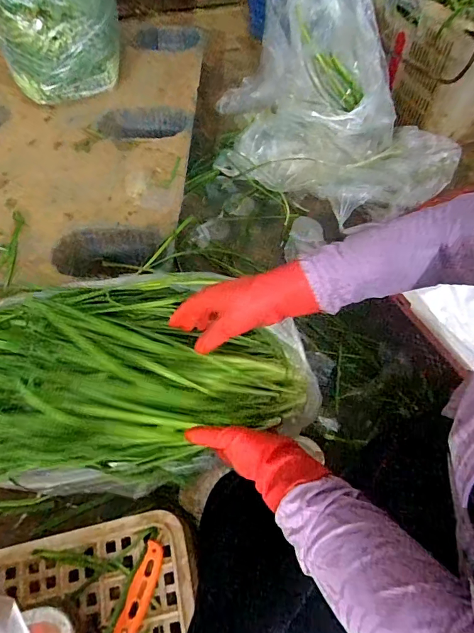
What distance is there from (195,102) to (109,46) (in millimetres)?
233

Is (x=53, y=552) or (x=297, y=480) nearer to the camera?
(x=297, y=480)

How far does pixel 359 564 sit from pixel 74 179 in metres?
0.820

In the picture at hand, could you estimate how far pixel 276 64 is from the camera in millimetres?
976

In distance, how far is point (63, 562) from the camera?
50.4cm

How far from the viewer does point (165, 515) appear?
53.4 cm

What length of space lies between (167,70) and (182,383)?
856mm

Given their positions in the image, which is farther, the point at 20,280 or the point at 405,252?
the point at 20,280

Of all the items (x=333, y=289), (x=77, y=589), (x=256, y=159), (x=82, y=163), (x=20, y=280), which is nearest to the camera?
(x=333, y=289)

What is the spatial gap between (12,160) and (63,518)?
72.1 cm

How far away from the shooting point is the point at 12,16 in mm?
735

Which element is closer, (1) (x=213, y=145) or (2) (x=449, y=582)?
(2) (x=449, y=582)

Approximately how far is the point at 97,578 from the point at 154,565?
7.7cm

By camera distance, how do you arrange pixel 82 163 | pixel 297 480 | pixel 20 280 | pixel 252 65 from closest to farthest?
pixel 297 480, pixel 20 280, pixel 82 163, pixel 252 65

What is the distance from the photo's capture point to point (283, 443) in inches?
17.21

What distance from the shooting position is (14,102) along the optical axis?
2.921 ft

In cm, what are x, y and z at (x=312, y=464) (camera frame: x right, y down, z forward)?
(7.2, 14.0, 40.6)

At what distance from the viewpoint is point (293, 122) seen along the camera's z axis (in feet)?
3.130

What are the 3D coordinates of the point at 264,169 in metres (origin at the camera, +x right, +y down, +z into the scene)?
(0.066, -0.362, 0.942)

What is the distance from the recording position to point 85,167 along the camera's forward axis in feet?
2.744

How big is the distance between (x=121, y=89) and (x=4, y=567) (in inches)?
38.60

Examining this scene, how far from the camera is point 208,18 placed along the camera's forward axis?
1408 millimetres

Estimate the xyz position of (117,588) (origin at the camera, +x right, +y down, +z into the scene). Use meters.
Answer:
(-0.143, 0.316, 0.501)
